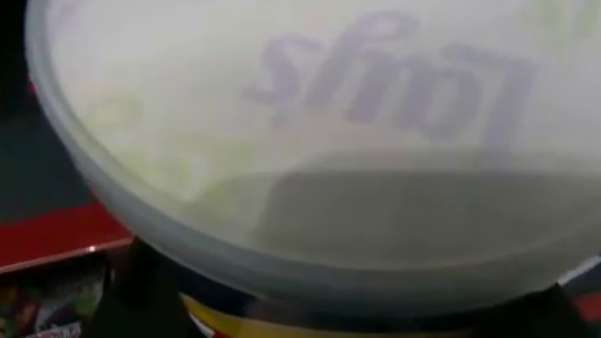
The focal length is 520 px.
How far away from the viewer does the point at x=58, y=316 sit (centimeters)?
77.8cm.

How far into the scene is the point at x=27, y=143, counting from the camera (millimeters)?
454mm.

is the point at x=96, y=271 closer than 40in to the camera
Yep.

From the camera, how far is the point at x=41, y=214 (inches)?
15.2in.

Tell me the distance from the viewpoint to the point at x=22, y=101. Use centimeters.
50.6cm.

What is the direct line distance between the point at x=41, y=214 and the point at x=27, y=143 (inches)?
4.0in.

